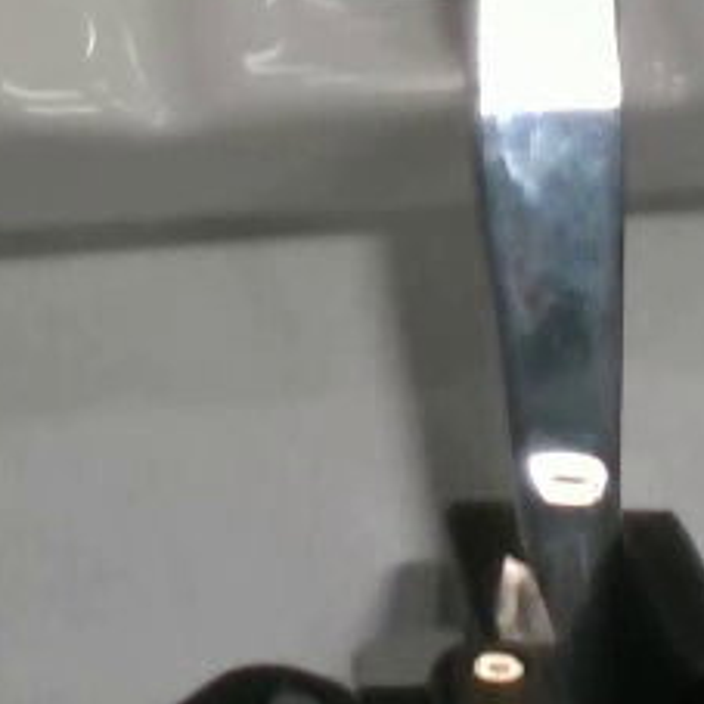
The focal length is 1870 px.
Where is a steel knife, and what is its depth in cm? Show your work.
Pixel: (547, 159)
Edges: (478, 103), (621, 99)
Size in the image = sqrt((621 - 478)^2 + (103 - 99)^2) = 143 px
Physical size ≈ 1.5 cm
Distance = focal length * physical size / size in the image = 1870 * 1.5 / 143 = 19.6 cm
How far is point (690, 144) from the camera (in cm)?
21.3
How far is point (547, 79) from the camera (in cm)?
19.5
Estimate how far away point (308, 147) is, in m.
0.205
